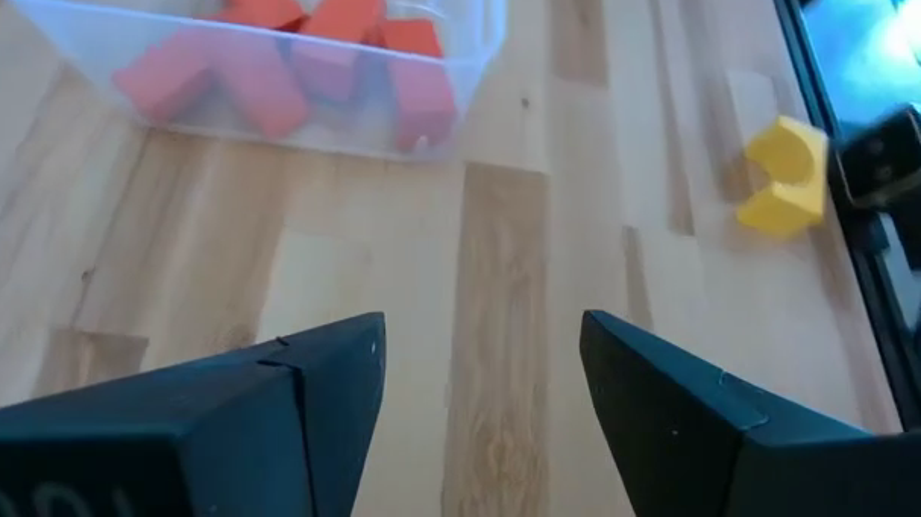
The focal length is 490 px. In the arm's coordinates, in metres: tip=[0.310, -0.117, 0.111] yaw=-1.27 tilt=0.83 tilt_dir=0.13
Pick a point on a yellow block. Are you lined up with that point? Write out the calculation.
Yellow block: at (780, 211)
Where the gripper would land, going straight down: (416, 412)
Offset right in the image ≈ 0.196 m
Offset up in the image ≈ 0.106 m
Image right, in the arm's axes = (cos(yaw), sin(yaw)) = (cos(-1.27), sin(-1.27)) = (0.296, -0.955)
Image up, in the arm's axes = (-sin(yaw), cos(yaw)) = (0.955, 0.296)
Move = offset right × image right + offset up × image up = 0.196 × (0.296, -0.955) + 0.106 × (0.955, 0.296) = (0.159, -0.156) m
New position = tip + move = (0.310, -0.117) + (0.159, -0.156) = (0.469, -0.273) m
Length of the move = √(0.159² + (-0.156)²) = 0.223 m
Lined up (within 0.02 m)? 0.223 ≥ 0.02, so no
